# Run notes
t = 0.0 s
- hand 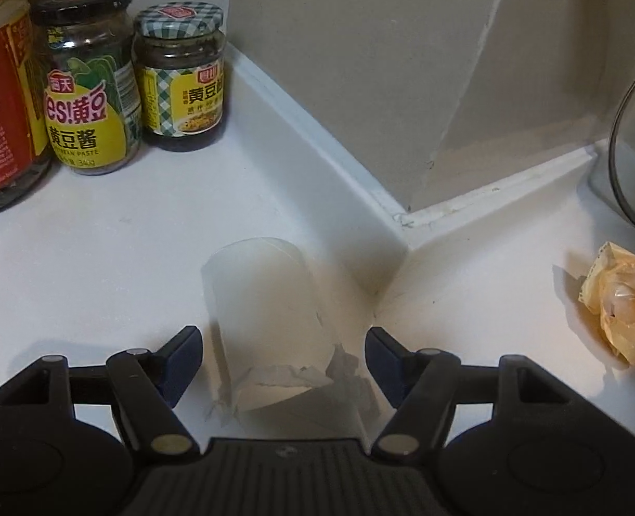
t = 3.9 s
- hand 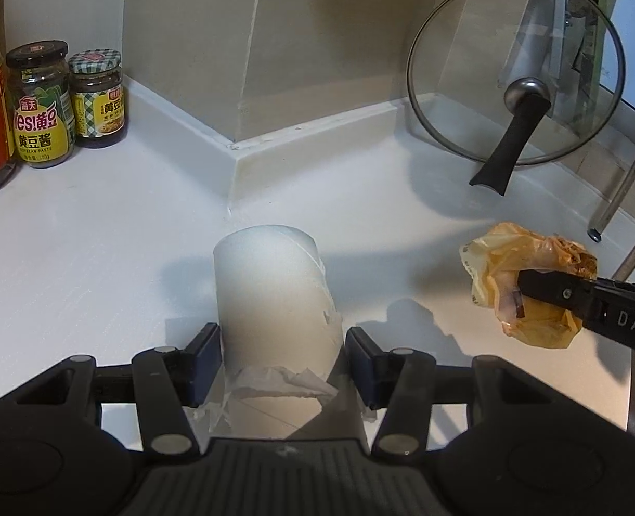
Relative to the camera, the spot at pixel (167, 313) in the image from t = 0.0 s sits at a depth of 18.8 centimeters.
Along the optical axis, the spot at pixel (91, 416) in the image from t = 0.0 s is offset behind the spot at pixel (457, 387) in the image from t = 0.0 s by 5.4 centimeters.
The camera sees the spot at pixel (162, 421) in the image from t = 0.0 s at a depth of 6.8 centimeters.
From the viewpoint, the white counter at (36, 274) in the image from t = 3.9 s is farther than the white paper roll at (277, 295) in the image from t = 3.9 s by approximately 9.0 centimeters.
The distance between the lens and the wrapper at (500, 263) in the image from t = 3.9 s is 21.0 centimeters.
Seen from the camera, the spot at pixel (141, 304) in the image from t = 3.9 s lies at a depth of 25.2 centimeters.
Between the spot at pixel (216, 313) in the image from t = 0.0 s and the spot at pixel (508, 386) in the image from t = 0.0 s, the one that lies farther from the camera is the spot at pixel (216, 313) in the image from t = 0.0 s.
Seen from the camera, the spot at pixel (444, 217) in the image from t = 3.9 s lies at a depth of 43.2 centimeters.
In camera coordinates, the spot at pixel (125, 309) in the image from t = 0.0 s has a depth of 18.4 centimeters.
